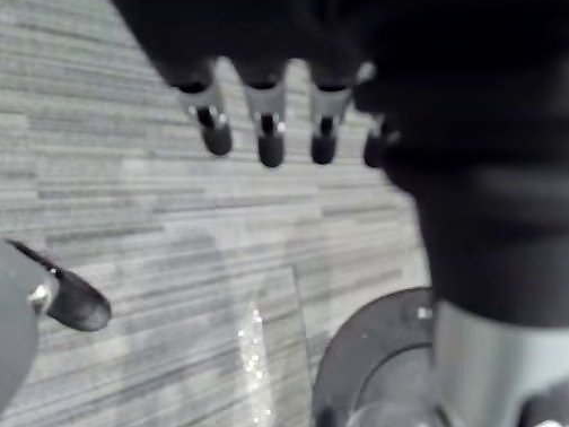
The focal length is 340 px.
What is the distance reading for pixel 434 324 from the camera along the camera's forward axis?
0.07m

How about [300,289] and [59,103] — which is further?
[300,289]

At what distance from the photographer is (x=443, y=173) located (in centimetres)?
5.3

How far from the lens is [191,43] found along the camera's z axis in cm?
8.3

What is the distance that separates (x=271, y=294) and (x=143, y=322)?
0.28 meters

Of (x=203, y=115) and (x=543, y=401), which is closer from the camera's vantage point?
(x=543, y=401)

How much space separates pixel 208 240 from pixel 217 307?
141mm

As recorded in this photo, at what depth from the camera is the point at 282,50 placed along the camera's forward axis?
0.264 feet

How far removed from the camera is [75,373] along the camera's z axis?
1.804 feet

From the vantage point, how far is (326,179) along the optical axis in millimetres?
949

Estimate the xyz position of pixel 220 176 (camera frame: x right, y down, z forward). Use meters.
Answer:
(-0.139, -0.080, 0.754)

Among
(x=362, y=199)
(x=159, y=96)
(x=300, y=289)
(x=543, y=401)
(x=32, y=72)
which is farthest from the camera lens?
(x=362, y=199)

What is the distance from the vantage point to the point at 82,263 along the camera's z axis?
578 mm

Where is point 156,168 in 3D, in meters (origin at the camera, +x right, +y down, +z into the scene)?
(-0.247, -0.086, 0.673)

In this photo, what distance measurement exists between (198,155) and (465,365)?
71.4 cm

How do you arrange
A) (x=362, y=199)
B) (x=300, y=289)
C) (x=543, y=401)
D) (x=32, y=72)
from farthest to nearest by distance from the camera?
(x=362, y=199) > (x=300, y=289) > (x=32, y=72) > (x=543, y=401)

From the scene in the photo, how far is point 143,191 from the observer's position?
654 mm

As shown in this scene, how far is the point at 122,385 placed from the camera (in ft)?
1.92

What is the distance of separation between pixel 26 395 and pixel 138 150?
1.400ft

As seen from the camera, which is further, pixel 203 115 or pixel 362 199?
pixel 362 199

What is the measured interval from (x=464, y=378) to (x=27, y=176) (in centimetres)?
66.0

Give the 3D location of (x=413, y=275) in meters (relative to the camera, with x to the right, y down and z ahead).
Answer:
(0.440, 0.209, 1.137)

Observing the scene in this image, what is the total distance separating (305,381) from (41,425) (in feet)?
1.69
